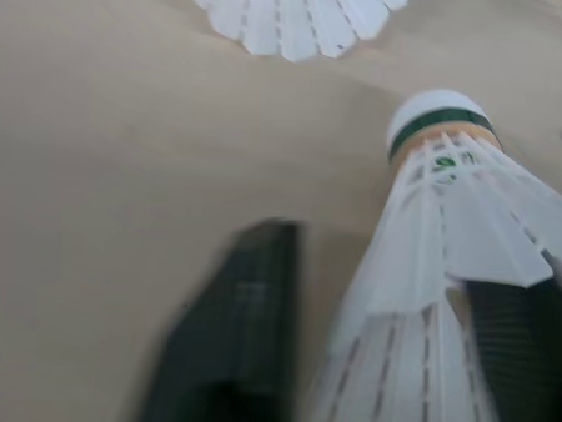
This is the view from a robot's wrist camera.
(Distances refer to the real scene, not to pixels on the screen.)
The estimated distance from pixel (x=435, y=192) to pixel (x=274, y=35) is 7.0 centimeters.
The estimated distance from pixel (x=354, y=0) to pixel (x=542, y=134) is 6.4 centimeters.
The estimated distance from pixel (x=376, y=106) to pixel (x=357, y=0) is 3.3 centimeters.
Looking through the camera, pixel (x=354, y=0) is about 13.3 centimeters away.
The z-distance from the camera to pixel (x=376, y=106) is 12.4 centimeters.
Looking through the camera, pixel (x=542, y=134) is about 12.7 centimeters away.
